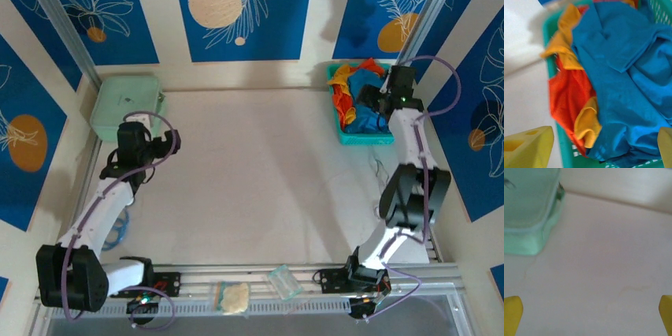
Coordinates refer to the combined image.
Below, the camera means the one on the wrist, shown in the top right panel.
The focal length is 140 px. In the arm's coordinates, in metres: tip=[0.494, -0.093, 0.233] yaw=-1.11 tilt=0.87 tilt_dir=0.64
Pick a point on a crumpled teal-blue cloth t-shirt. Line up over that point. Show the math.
Crumpled teal-blue cloth t-shirt: pixel (640, 80)
Going straight down, the gripper lands at: (620, 136)
Error right in the image: about 0.030 m
Error up in the image: about 0.068 m
Image right, in the arm's axes = (cos(yaw), sin(yaw)) = (cos(-1.11), sin(-1.11)) = (0.445, -0.896)
Image up, in the arm's axes = (-sin(yaw), cos(yaw)) = (0.896, 0.445)
Move = error right * image right + error up * image up = 0.030 * (0.445, -0.896) + 0.068 * (0.896, 0.445) = (0.074, 0.003) m
Goal = tip + move = (0.494, -0.093) + (0.074, 0.003) = (0.568, -0.090) m
Length of the move = sqrt(0.074^2 + 0.003^2) = 0.074 m
Lined up already (within 0.02 m)? 0.074 >= 0.02, so no
